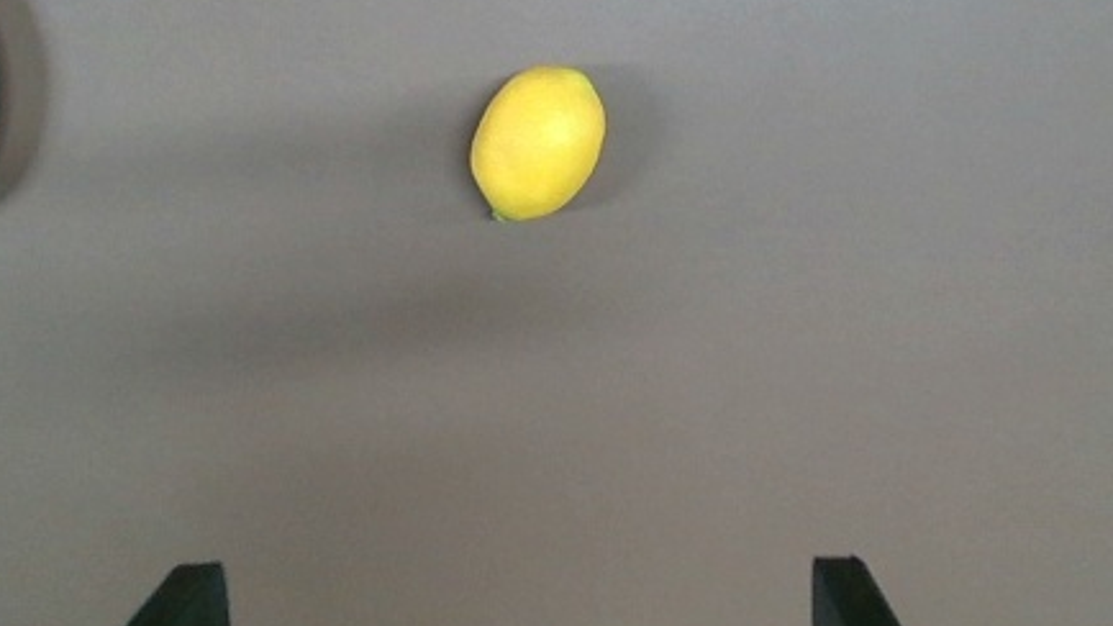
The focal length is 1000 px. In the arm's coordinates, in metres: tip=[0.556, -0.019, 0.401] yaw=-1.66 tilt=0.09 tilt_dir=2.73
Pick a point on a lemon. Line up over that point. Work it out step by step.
Lemon: at (539, 137)
Going straight down, the gripper lands at: (581, 187)
Error right in the image ≈ -0.020 m
Error up in the image ≈ 0.027 m
Image right, in the arm's axes = (cos(yaw), sin(yaw)) = (cos(-1.66), sin(-1.66)) = (-0.089, -0.996)
Image up, in the arm's axes = (-sin(yaw), cos(yaw)) = (0.996, -0.089)
Move = error right × image right + error up × image up = -0.020 × (-0.089, -0.996) + 0.027 × (0.996, -0.089) = (0.029, 0.018) m
Goal = tip + move = (0.556, -0.019) + (0.029, 0.018) = (0.585, -0.001) m
Length of the move = √(0.029² + 0.018²) = 0.034 m
Lined up to begin with (within 0.02 m)? 0.034 ≥ 0.02, so no
